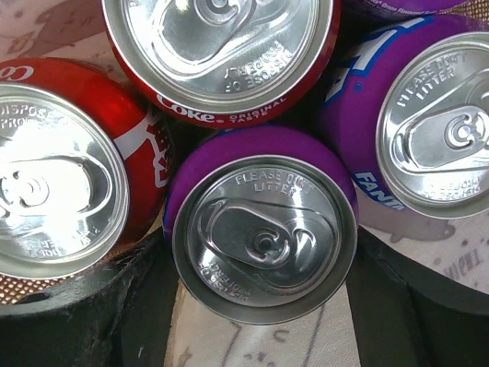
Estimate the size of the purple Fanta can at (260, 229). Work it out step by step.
Physical size ≈ 6.0 cm
Opposite edges: (260, 126), (260, 323)
Size in the image = 323 − 126 = 197 px
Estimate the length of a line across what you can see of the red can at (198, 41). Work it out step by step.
Physical size ≈ 5.6 cm
Opposite edges: (111, 41), (335, 41)
Size in the image = 335 − 111 = 224 px
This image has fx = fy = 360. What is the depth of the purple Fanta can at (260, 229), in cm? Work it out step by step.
Depth = focal length × physical size / size in the image = 360 × 6.0 / 197 = 11.0 cm
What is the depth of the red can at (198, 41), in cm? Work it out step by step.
Depth = focal length × physical size / size in the image = 360 × 5.6 / 224 = 9.0 cm
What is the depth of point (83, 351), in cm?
6.4
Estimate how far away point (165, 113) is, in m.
0.114
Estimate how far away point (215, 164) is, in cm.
10.1
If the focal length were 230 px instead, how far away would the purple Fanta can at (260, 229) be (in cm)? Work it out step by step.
Depth = focal length × physical size / size in the image = 230 × 6.0 / 197 = 7.0 cm
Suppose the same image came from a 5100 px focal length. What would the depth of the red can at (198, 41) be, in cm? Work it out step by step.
Depth = focal length × physical size / size in the image = 5100 × 5.6 / 224 = 127.5 cm
